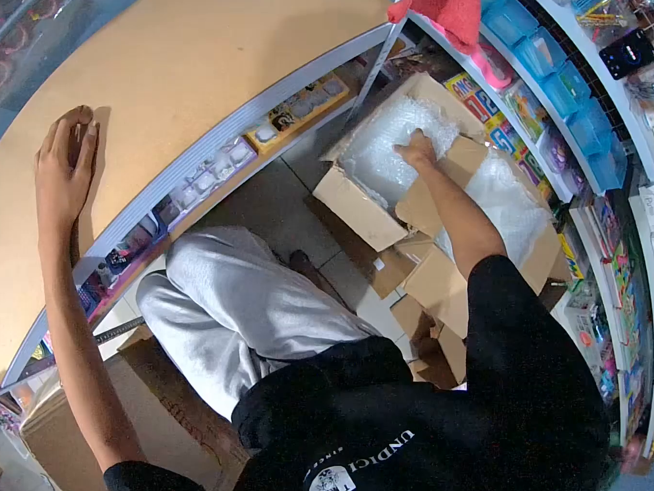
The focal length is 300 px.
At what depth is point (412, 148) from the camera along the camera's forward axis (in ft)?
1.788

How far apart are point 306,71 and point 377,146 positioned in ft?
1.193

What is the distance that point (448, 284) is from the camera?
55.0 cm

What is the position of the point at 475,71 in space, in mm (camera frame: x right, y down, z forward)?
(436, -501, 675)

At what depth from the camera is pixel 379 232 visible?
0.613 m

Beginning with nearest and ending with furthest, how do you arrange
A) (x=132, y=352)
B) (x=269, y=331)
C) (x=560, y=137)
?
(x=269, y=331)
(x=132, y=352)
(x=560, y=137)

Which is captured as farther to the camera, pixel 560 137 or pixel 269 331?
pixel 560 137

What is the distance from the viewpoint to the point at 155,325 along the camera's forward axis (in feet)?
1.564

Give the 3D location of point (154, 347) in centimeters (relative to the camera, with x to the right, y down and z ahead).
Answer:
(-40.2, 23.9, 58.2)

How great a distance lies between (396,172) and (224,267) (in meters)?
0.422

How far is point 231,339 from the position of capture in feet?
1.594

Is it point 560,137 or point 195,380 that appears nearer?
point 195,380

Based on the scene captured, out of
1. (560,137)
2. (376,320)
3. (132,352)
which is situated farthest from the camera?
(376,320)

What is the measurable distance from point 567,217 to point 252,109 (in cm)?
118.3

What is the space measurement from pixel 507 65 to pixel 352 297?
36.85 inches

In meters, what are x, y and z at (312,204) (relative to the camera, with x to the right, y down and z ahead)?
(-0.050, -0.142, 1.036)

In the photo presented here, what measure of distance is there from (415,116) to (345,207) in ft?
0.989

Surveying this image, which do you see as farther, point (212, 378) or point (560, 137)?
point (560, 137)

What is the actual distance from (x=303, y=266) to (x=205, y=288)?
0.578m

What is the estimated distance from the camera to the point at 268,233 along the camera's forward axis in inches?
39.25

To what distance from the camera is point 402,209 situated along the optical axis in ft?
1.956

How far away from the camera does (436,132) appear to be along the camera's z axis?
1.984 ft

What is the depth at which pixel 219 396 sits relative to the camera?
17.25 inches
